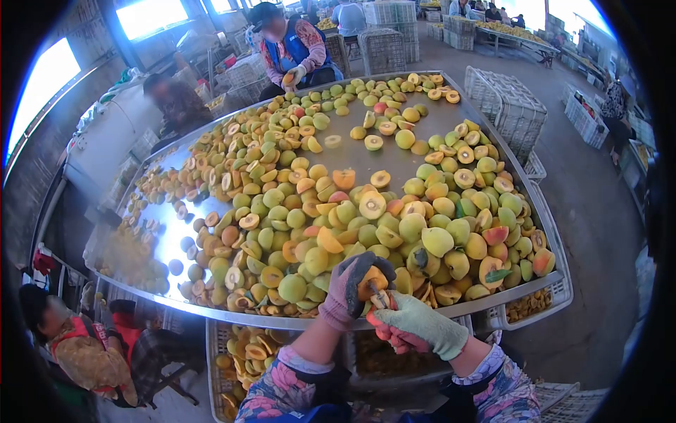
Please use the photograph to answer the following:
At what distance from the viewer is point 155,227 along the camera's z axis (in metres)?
0.818

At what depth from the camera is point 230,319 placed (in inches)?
17.05

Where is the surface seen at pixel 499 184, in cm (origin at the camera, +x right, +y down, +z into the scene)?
(46.2, -7.1, 46.6)

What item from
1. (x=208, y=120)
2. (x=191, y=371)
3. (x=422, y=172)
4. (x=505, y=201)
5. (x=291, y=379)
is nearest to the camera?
(x=291, y=379)

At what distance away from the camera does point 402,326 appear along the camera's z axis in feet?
0.825

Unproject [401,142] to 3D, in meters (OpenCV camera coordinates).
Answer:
(0.222, -0.216, 0.646)

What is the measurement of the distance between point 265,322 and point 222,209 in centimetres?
50.1

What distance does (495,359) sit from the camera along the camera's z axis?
0.618ft

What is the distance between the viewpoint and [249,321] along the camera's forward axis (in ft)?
1.368

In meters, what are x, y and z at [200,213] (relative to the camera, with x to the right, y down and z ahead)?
(-0.538, 0.014, 0.758)

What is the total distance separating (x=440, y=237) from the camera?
36.4 centimetres

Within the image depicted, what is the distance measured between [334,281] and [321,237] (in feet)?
0.451

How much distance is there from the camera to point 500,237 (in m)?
0.345

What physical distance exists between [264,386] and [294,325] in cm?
15.7

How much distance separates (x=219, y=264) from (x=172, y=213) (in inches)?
23.65

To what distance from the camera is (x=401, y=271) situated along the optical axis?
15.14 inches

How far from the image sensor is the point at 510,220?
360 millimetres

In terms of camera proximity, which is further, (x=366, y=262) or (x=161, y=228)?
(x=161, y=228)

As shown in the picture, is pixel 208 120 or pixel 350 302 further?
pixel 208 120

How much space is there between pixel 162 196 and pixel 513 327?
164.8 cm

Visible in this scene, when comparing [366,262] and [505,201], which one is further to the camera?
[505,201]

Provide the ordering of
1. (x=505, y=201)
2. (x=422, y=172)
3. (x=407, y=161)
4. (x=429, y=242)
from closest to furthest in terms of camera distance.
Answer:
(x=429, y=242) < (x=505, y=201) < (x=422, y=172) < (x=407, y=161)

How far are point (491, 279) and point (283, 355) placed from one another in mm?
416
